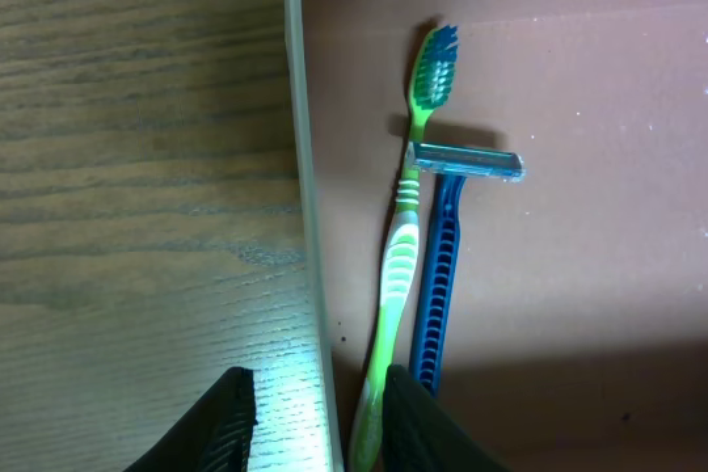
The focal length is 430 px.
Operator: How far from the tips of my gripper is the toothbrush near (430, 84)? Round it. Use a full sentence.
Robot: The toothbrush near (430, 84) sits 12cm from the gripper's fingertips.
